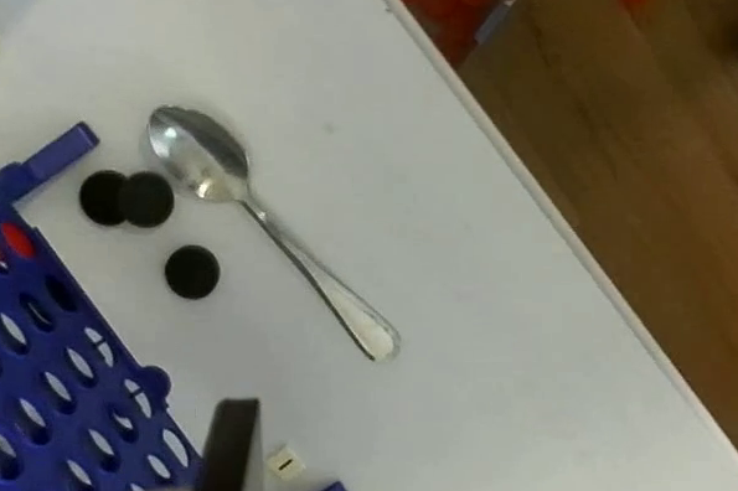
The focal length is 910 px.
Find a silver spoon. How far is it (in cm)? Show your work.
Location: (199, 149)
Edges: (156, 110), (397, 351)
Apparent size = √((397 − 156)² + (351 − 110)²) = 341 px
Real size ≈ 19.3 cm
Distance from the camera = focal length × real size / apparent size = 910 × 19.3 / 341 = 51.5 cm
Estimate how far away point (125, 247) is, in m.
0.536
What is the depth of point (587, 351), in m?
0.528
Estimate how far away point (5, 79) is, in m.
0.510
